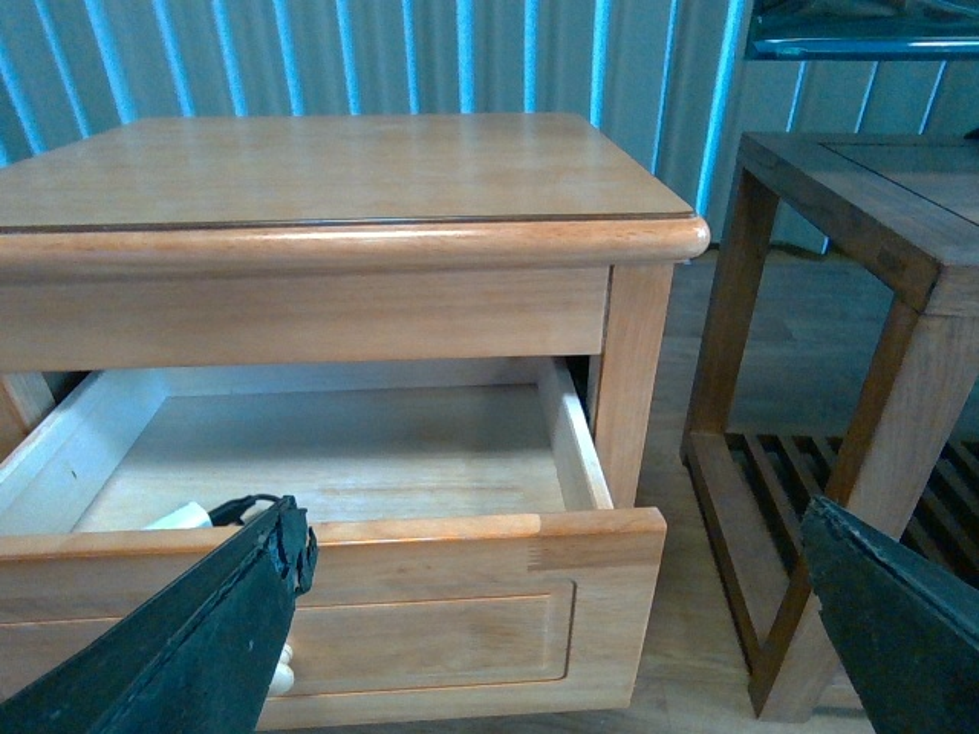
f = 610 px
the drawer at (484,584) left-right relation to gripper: left
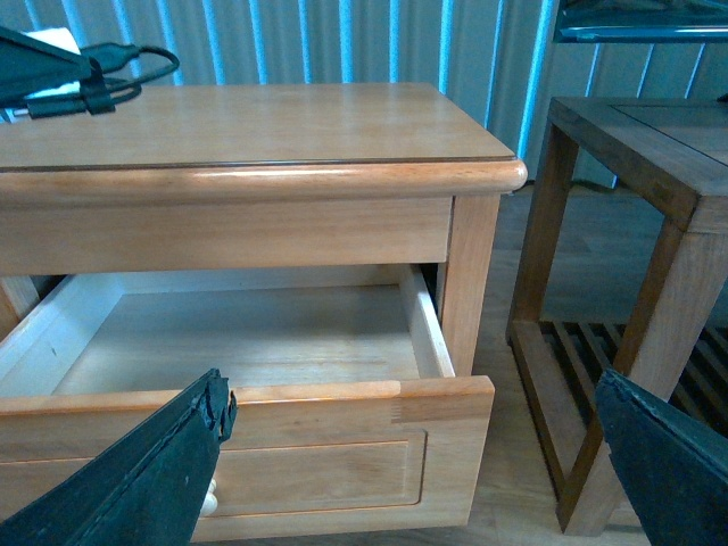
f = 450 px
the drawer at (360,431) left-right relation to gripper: left
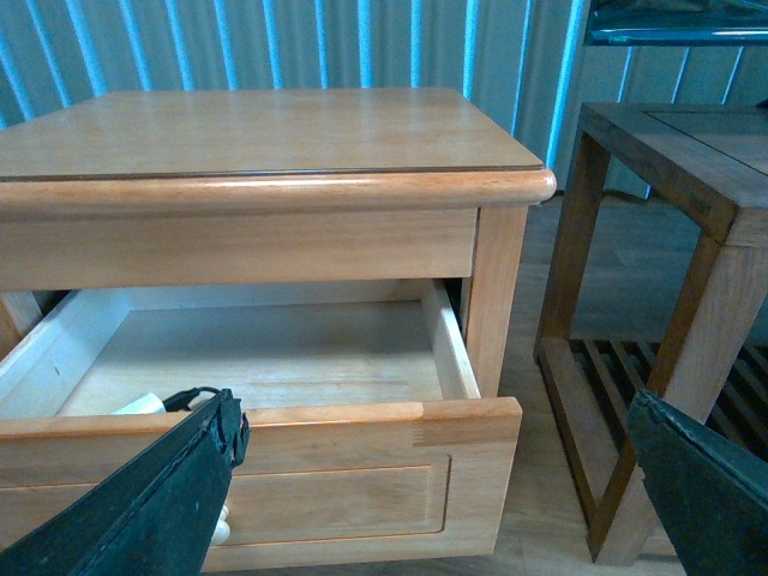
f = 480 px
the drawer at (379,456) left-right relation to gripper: left
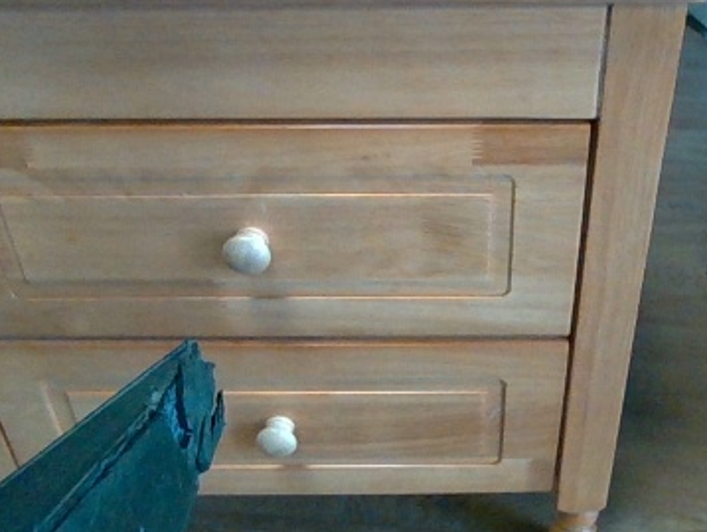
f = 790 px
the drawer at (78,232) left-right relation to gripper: left
